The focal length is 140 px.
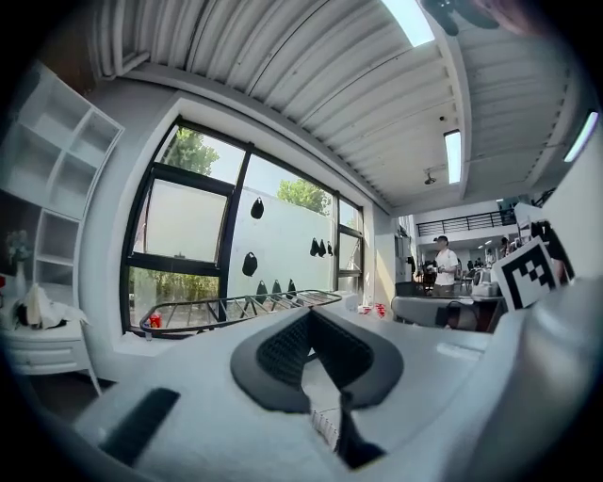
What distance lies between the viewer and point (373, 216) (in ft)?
9.133

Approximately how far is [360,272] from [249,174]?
8.565 feet

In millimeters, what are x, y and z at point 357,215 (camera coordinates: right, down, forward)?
(1160, -507, 3012)

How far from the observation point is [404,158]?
176.2 cm

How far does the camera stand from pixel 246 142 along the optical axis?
1.456 m

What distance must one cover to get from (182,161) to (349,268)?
2902 millimetres

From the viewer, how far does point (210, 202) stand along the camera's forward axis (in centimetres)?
128.2

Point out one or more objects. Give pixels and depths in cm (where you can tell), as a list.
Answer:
- person (444,264)
- metal drying rack (246,305): 103.1 cm

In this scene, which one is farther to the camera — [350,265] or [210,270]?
[350,265]

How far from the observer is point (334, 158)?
1.893 metres

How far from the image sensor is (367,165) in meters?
2.096

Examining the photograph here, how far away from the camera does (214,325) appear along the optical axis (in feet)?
1.737

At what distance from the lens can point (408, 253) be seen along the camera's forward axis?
8.026ft

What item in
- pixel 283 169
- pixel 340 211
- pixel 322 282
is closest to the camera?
pixel 283 169

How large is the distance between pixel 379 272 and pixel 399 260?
1.499ft

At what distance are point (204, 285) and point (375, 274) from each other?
8.934ft

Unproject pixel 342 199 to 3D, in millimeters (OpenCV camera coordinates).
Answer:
(724, -755, 2651)

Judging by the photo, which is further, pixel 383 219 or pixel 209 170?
pixel 383 219
